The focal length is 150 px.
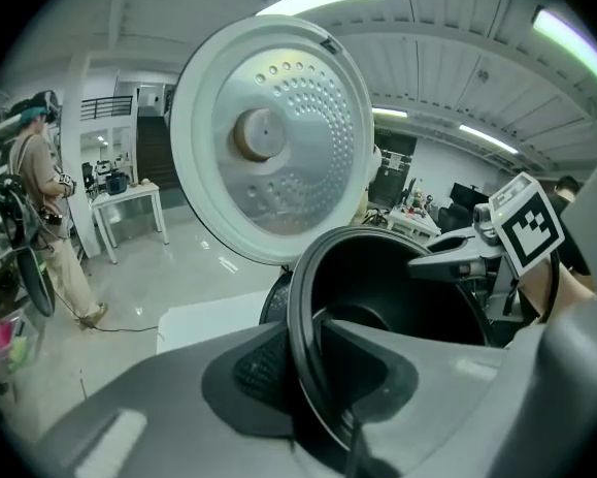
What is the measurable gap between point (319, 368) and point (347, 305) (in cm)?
10.8

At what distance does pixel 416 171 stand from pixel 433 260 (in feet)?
16.806

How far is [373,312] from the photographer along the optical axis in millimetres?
180

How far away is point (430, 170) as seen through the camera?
336.3cm

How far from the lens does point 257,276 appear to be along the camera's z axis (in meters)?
1.587

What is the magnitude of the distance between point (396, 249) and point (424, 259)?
40 millimetres

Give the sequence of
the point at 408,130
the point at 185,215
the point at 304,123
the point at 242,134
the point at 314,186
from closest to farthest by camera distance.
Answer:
1. the point at 242,134
2. the point at 304,123
3. the point at 314,186
4. the point at 185,215
5. the point at 408,130

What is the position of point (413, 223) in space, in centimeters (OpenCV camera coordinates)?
(127.8, -18.1, 148.7)

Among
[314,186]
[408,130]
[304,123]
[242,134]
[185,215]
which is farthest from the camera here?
[408,130]

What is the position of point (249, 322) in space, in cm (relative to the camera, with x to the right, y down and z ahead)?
(-11.4, 19.0, 32.2)

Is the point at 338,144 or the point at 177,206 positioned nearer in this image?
the point at 338,144

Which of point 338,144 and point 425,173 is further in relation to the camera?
point 425,173

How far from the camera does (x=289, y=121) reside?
4.74 inches

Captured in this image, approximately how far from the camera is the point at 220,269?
1.570 meters

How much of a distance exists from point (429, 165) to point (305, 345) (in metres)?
5.319

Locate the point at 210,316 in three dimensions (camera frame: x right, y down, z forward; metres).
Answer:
(-0.208, 0.181, 0.318)

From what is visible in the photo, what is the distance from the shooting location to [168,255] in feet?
5.227

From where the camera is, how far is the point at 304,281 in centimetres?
11.3

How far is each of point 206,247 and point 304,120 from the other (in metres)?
2.126

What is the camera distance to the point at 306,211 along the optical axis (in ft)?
0.601

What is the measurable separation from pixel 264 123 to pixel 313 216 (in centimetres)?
12.1

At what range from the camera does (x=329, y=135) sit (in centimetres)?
16.2

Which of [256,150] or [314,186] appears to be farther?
[314,186]
